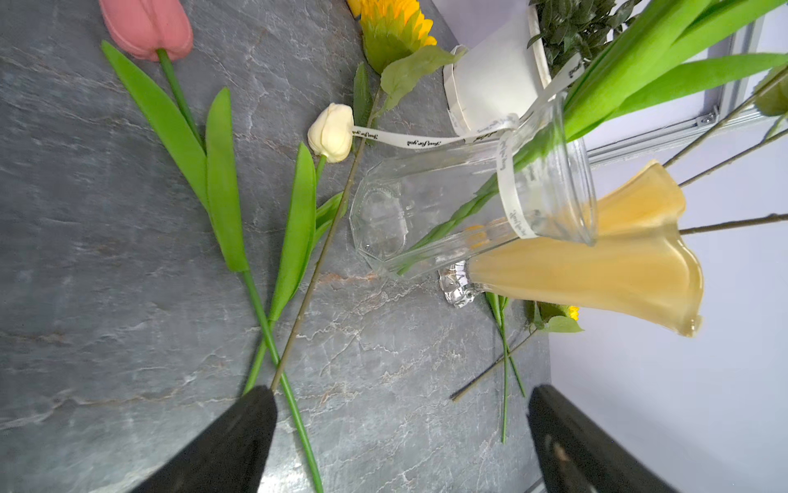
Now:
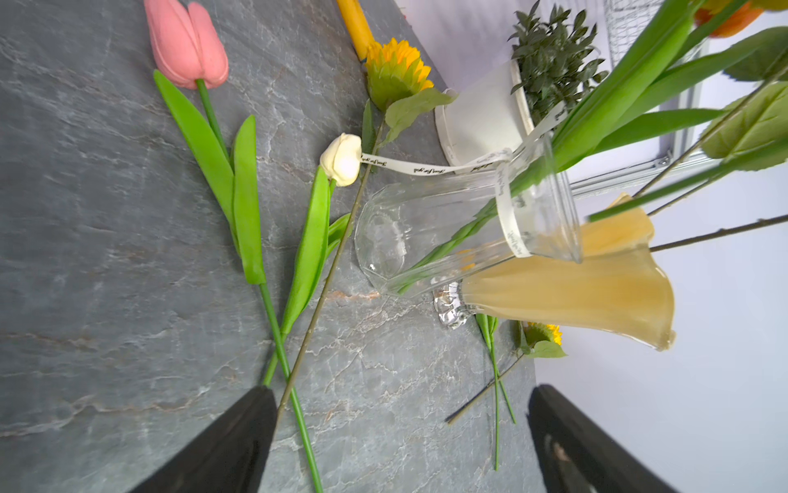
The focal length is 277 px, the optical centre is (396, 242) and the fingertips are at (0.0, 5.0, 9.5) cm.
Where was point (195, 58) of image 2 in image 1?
[150, 24]
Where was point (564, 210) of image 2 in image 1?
[574, 185]
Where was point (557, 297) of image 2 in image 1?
[570, 278]
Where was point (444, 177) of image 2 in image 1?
[445, 149]
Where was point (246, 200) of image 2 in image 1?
[222, 184]
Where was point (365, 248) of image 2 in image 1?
[359, 229]
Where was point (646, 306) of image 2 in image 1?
[669, 291]
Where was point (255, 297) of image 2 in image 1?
[240, 284]
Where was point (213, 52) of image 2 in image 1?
[171, 17]
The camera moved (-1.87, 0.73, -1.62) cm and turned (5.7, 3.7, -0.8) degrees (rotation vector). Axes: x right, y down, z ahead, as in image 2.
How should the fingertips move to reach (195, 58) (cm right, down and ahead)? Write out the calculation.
In image 1: (150, 24)
Lens distortion: small
With the camera's turn undone = (150, 24) rotated by (-5.7, -3.7, 0.8) degrees = (139, 51)
Disparity in x = 139 - 195 = -56 px
Pixels from centre = 139 - 396 = -257 px
Depth = (focal length * move right - pixels from centre * move ahead) / disparity = (277 * (-1.87) - (-257) * (-1.62)) / (-56) = (-517.99 - 416.34) / (-56) = -934.33 / (-56) = 16.7 cm
Right of the camera: about -12.2 cm
Down from the camera: about -10.5 cm
Offset = (right, down, depth) - fingertips = (-12.2, -10.5, 16.7) - (0.0, 5.0, 9.5) = (-12.2, -15.5, 7.2) cm
Would closing now pinch that exact spot? no
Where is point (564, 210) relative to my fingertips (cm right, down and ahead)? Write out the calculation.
In image 1: (574, 185)
Lens distortion: small
With the camera's turn undone = (574, 185) rotated by (-5.7, -3.7, 0.8) degrees = (548, 217)
Disparity in x = 548 - 564 = -16 px
Pixels from centre = 548 - 396 = 152 px
Depth = (focal length * move right - pixels from centre * move ahead) / disparity = (277 * (-1.87) - 152 * (-1.62)) / (-16) = (-517.99 - (-246.24)) / (-16) = -271.75 / (-16) = 17.0 cm
Right of the camera = (x - centre x) * depth / focal length = (564 - 396) * 17.0 / 277 = 10.3 cm
Down from the camera = (y - centre y) * depth / focal length = (210 - 242) * 17.0 / 277 = -2.0 cm
Offset = (right, down, depth) - fingertips = (10.3, -2.0, 17.0) - (0.0, 5.0, 9.5) = (10.3, -7.0, 7.5) cm
Would closing now pinch that exact spot? no
